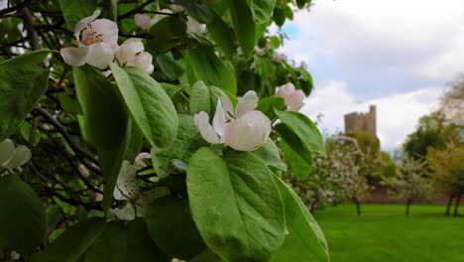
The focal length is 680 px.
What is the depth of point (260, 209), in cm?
38.8
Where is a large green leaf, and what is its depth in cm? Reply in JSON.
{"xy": [103, 123], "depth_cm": 41.8}
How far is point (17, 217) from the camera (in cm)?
48.4
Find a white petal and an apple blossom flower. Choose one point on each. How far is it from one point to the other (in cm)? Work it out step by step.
White petal: pixel (247, 131), depth ≈ 42.1 cm
Apple blossom flower: pixel (235, 124), depth ≈ 42.5 cm
Difference across the image ≈ 0.9 cm
Depth difference = 42.5 - 42.1 = 0.4 cm
Distance = sqrt(difference across the image^2 + depth difference^2) = sqrt(0.9^2 + 0.4^2) = 1.0 cm
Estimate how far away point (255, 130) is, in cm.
42.2
